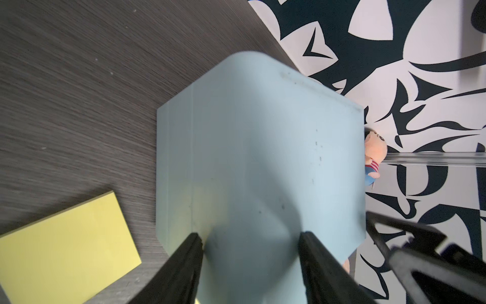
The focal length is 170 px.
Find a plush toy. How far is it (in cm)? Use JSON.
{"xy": [375, 144], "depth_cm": 54.2}
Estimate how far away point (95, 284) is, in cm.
15.3
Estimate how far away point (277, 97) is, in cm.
8.1
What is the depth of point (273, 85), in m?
0.079
